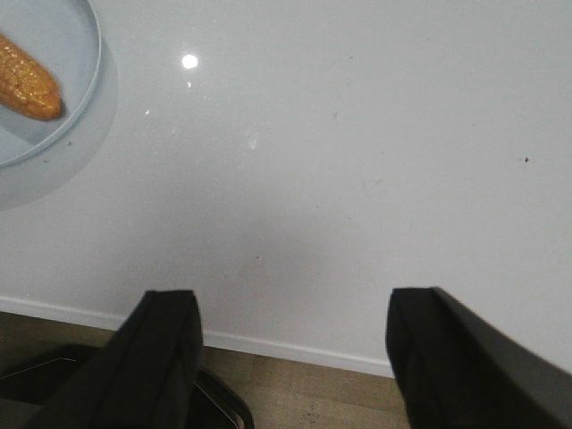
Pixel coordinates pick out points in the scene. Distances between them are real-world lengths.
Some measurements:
straight-line distance pixel x=422, y=282 to pixel x=134, y=168 = 8.8 in
pixel x=153, y=376/pixel x=388, y=128 closer to camera = Pixel x=153, y=376
pixel x=305, y=188 camera range = 12.9 in
depth of pixel x=134, y=168 = 12.8 in
pixel x=337, y=56 distance to camera = 14.1 in
camera-to-pixel x=325, y=281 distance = 12.2 in
pixel x=422, y=282 distance from lens = 12.4 in
